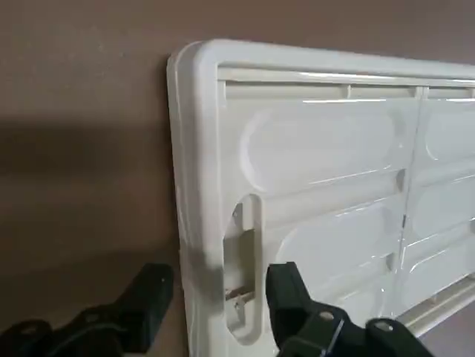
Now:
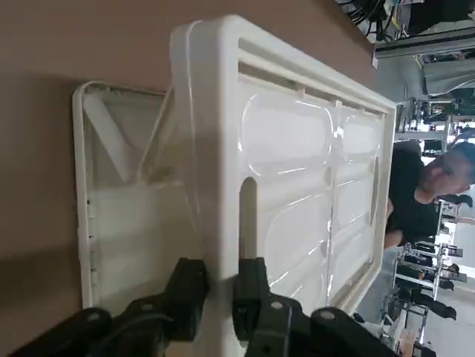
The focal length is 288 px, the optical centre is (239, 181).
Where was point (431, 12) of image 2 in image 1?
out of view
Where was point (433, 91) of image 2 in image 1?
out of view
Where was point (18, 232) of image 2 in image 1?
[111, 256]
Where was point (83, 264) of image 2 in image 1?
[186, 292]
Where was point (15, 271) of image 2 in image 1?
[111, 300]
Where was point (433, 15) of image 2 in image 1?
out of view
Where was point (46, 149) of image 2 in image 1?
[137, 149]
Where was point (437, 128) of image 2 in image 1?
out of view
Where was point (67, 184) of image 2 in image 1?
[165, 194]
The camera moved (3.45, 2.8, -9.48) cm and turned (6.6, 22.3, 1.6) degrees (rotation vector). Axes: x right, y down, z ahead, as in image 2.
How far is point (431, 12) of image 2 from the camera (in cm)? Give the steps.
Same point in image 1: out of view, so can't triangulate
Depth ≈ 402.2 cm
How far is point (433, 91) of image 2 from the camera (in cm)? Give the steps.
Same point in image 1: out of view, so can't triangulate
Depth ≈ 588.5 cm
